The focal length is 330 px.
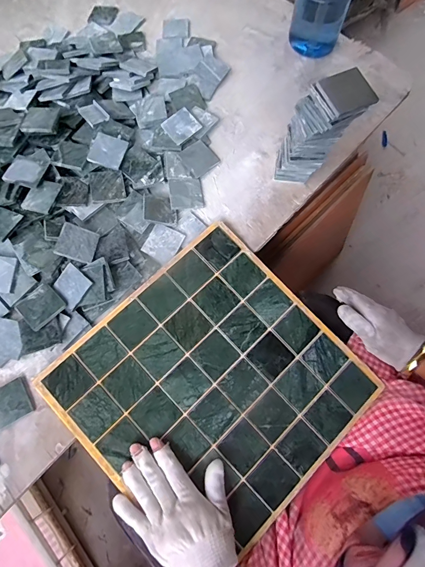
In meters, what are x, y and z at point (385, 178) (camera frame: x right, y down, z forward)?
(0.550, -0.334, 1.049)

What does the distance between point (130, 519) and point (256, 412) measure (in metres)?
0.189

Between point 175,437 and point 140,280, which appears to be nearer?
point 175,437

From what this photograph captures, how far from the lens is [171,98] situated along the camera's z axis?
55.1 cm

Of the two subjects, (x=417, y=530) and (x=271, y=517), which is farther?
(x=271, y=517)

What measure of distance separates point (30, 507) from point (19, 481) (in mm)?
426

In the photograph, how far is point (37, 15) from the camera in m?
0.639

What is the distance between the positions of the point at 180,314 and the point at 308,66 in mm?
484

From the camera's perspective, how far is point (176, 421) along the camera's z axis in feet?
1.375

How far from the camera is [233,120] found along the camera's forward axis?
542 mm

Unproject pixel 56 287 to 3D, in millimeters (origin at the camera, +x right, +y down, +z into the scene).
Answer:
(-213, 5, 451)

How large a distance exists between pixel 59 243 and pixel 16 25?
0.504 metres

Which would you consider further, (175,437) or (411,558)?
(175,437)

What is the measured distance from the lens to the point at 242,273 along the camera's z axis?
1.513ft

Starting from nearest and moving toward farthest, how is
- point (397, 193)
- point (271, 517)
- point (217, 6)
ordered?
1. point (271, 517)
2. point (217, 6)
3. point (397, 193)

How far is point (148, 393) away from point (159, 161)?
337 millimetres

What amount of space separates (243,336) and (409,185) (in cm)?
96.1

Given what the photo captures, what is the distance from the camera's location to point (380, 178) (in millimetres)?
1044

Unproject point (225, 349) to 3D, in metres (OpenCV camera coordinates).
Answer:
(0.018, 0.088, 0.438)

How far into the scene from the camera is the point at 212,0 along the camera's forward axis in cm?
62.5

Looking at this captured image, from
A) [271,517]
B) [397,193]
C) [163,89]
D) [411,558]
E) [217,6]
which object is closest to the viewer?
[411,558]

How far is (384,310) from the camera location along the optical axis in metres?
0.456

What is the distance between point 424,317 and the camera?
3.017 feet
